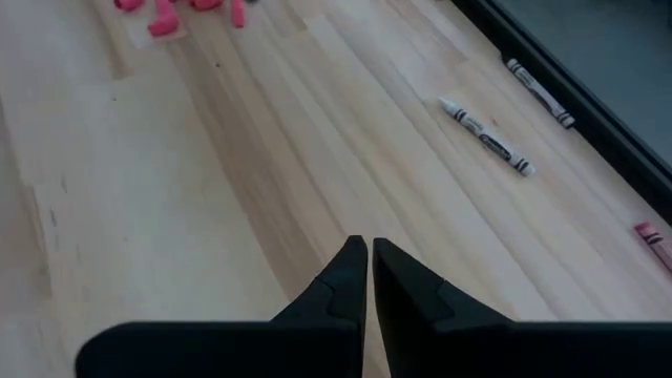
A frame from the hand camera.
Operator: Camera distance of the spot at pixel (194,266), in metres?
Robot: 0.20 metres
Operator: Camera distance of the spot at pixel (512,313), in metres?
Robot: 0.21 metres
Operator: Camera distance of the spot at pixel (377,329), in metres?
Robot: 0.20 metres
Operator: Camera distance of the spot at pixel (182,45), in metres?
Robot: 0.27 metres
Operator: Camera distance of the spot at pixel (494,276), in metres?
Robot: 0.22 metres
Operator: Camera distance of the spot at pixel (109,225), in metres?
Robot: 0.20 metres
